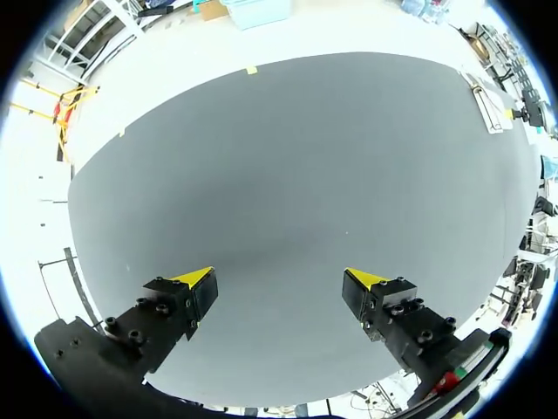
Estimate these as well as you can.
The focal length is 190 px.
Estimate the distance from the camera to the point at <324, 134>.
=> Approximately 23.0 cm.
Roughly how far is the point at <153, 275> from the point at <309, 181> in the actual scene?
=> About 28.9 cm, straight-line.
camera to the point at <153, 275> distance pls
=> Estimated at 24.3 cm.
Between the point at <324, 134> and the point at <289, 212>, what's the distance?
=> Straight line: 11.4 cm.
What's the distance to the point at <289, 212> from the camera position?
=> About 23.4 cm.
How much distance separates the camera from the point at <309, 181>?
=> I'd estimate 23.2 cm.
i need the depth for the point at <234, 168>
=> It's about 23.5 cm away.
